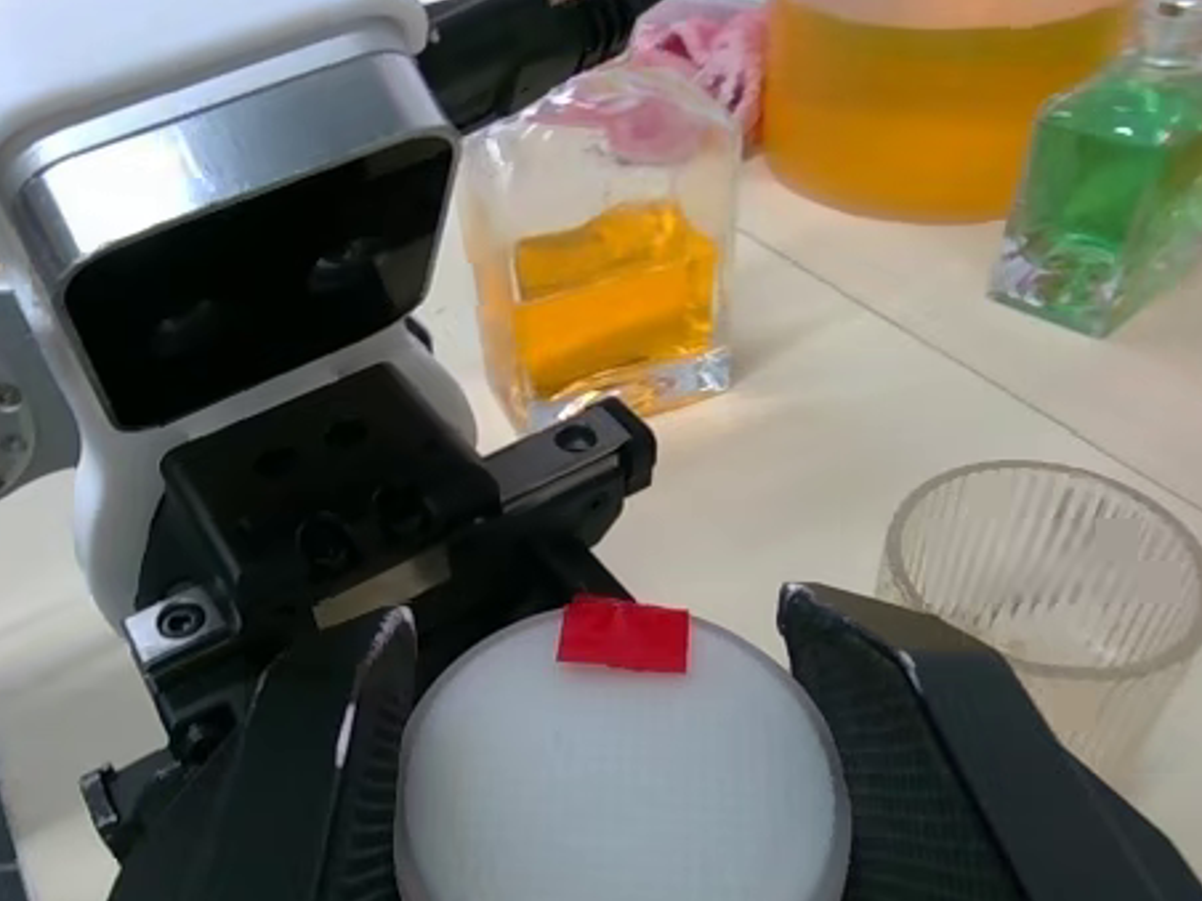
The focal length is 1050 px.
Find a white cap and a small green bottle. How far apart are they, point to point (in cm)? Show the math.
White cap: at (620, 841), depth ≈ 8.1 cm
Small green bottle: at (1126, 147), depth ≈ 39.6 cm
Offset across the image ≈ 29.3 cm
Depth offset = 39.6 - 8.1 = 31.5 cm
Straight-line distance = √(offset across the image² + depth offset²) = √(29.3² + 31.5²) = 43.0 cm
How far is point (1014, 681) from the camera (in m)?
0.074
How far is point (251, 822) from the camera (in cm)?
6.6
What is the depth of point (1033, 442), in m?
0.393
